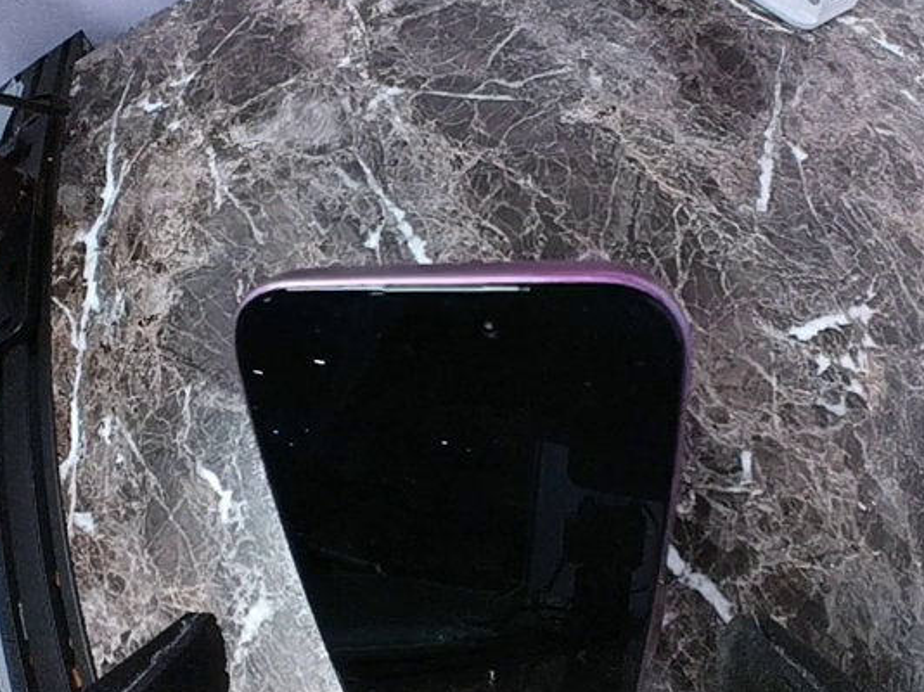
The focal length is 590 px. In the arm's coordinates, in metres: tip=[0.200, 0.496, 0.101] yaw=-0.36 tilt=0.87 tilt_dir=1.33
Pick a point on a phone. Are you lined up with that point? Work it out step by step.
Phone: pixel (469, 435)
Going straight down, the gripper lands at: (482, 650)
Gap right in the image ~ 0.003 m
Gap up in the image ~ 0.034 m
Image right, in the arm's axes = (cos(yaw), sin(yaw)) = (cos(-0.36), sin(-0.36)) = (0.936, -0.352)
Image up, in the arm's axes = (-sin(yaw), cos(yaw)) = (0.352, 0.936)
Move = gap right * image right + gap up * image up = 0.003 * (0.936, -0.352) + 0.034 * (0.352, 0.936) = (0.015, 0.031) m
New position = tip + move = (0.200, 0.496) + (0.015, 0.031) = (0.215, 0.527) m
Length of the move = sqrt(0.015**2 + 0.031**2) = 0.034 m
Lined up (within 0.02 m)? 0.034 >= 0.02, so no
